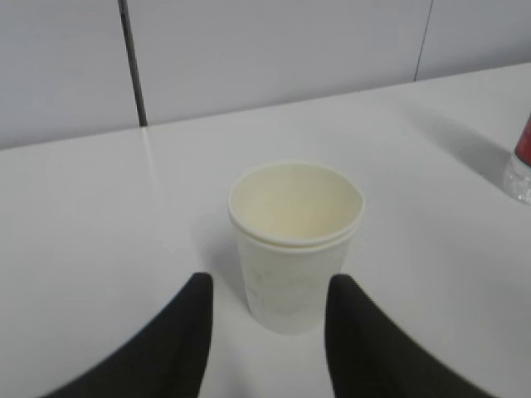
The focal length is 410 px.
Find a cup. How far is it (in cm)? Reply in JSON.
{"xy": [286, 248], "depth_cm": 19.0}
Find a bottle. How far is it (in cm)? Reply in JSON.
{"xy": [517, 176], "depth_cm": 35.4}
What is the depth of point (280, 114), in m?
0.495
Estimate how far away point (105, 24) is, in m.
0.392
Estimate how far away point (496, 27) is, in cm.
60.4
